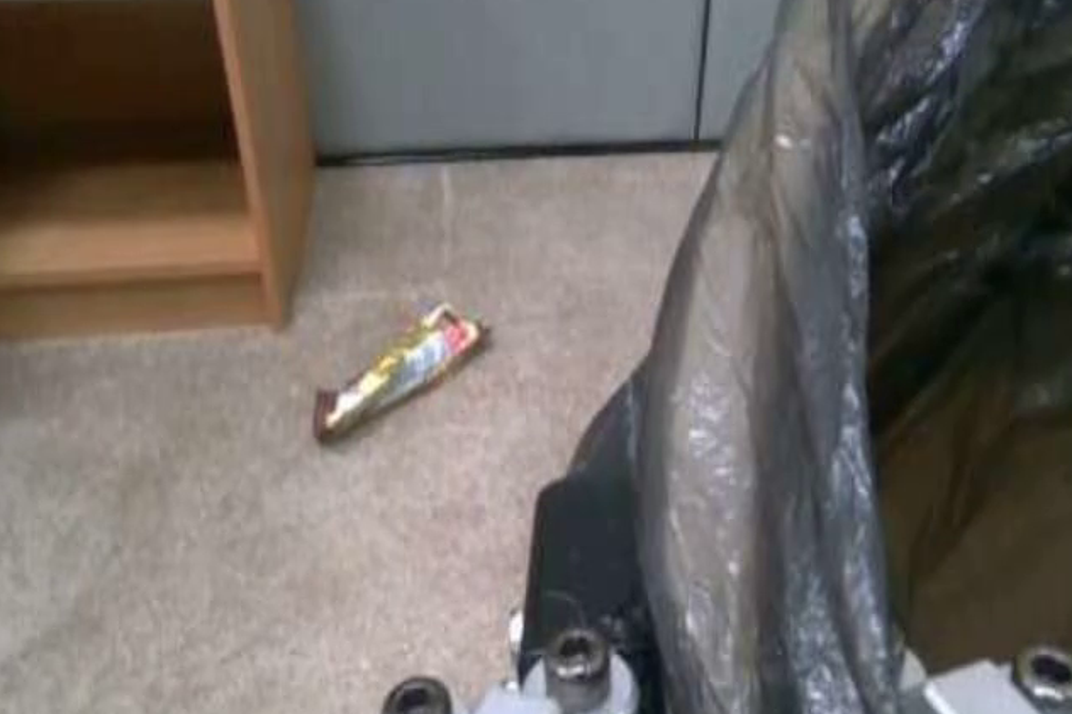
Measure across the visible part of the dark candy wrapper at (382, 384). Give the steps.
True size ≈ 19.3 cm
Edge pixels: (314, 435), (471, 319)
Size in the image = √((471 − 314)² + (435 − 319)²) = 195 px
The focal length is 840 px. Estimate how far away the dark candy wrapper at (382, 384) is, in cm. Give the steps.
Distance from the camera = focal length × true size ÷ size in the image = 840 × 19.3 ÷ 195 = 83.1 cm
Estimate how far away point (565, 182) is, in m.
1.16
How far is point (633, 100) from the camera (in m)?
1.19
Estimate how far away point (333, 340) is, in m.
0.93
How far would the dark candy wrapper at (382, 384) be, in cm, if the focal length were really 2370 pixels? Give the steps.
Distance from the camera = focal length × true size ÷ size in the image = 2370 × 19.3 ÷ 195 = 234.6 cm
